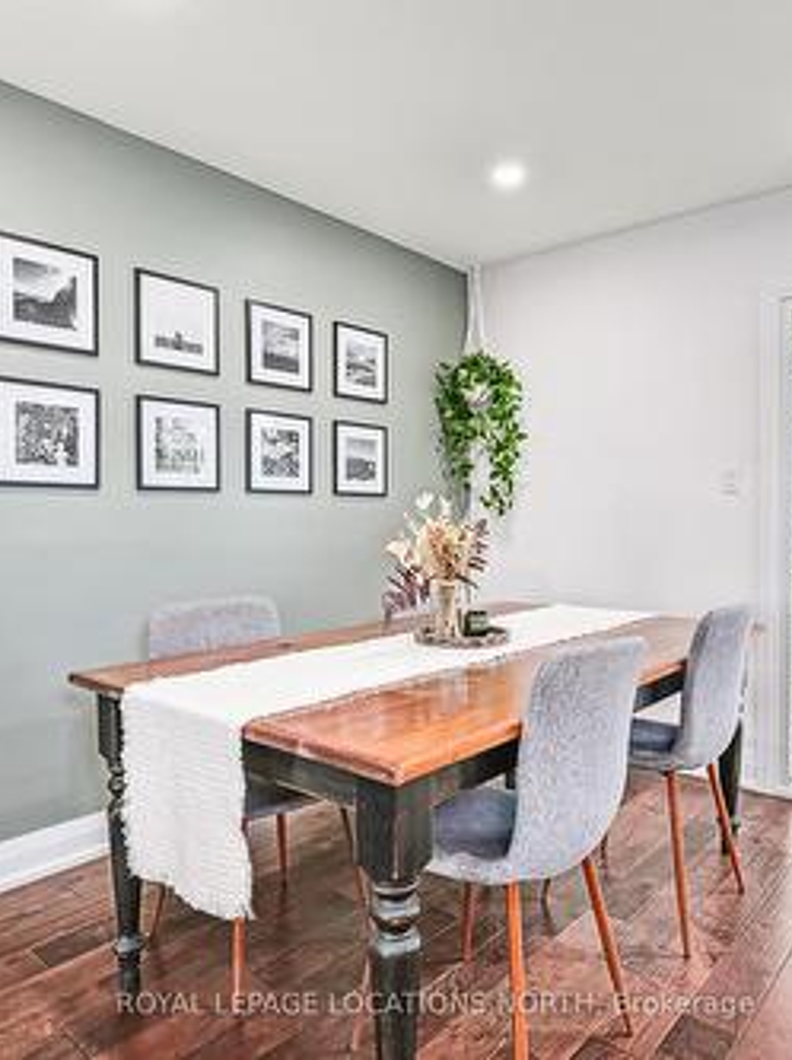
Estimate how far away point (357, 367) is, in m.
3.621
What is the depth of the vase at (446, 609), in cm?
235.7
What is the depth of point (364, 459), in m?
3.628
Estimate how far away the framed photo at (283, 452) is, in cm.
324.8
